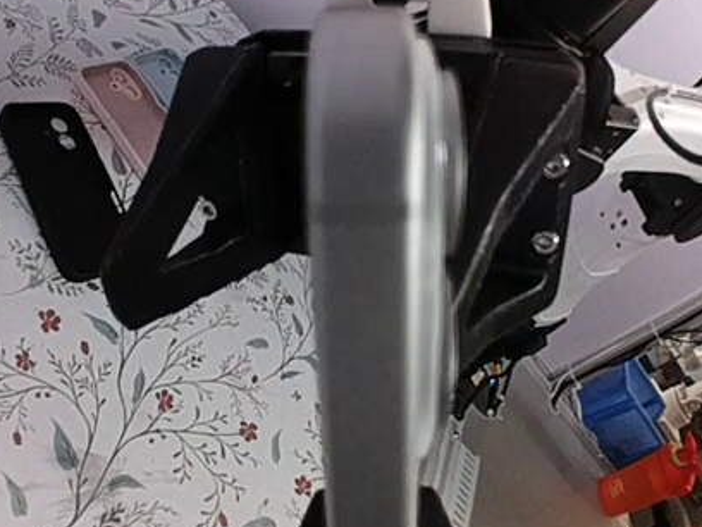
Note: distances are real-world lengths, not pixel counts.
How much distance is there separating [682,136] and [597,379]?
736 mm

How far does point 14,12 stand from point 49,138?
0.15m

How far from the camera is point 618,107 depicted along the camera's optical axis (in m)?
0.28

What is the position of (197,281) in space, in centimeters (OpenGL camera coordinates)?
(-3.8, -0.5, -14.4)

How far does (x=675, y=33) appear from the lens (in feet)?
2.16

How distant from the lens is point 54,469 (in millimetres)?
301

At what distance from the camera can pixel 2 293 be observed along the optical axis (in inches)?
12.95

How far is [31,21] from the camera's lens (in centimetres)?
45.2

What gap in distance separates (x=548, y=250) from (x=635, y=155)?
0.22 m

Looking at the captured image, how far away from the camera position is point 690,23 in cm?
64.4

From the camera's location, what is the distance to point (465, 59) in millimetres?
135

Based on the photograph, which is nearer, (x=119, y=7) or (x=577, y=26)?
(x=577, y=26)

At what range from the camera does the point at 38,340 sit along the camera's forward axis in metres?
0.33

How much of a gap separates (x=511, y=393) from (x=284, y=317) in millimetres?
418

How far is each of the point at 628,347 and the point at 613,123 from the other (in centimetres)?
71.9

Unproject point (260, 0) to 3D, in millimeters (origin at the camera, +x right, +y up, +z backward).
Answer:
(-137, 386, -803)

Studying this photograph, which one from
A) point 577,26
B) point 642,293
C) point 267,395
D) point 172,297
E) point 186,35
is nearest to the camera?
point 172,297

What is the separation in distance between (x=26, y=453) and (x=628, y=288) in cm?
82.6

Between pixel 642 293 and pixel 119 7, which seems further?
pixel 642 293

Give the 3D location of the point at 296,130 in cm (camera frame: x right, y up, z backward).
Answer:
(-1.7, 4.1, -18.0)

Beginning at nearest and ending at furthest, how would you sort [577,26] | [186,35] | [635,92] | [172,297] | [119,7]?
1. [172,297]
2. [577,26]
3. [635,92]
4. [119,7]
5. [186,35]

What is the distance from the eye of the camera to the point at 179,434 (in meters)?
0.38
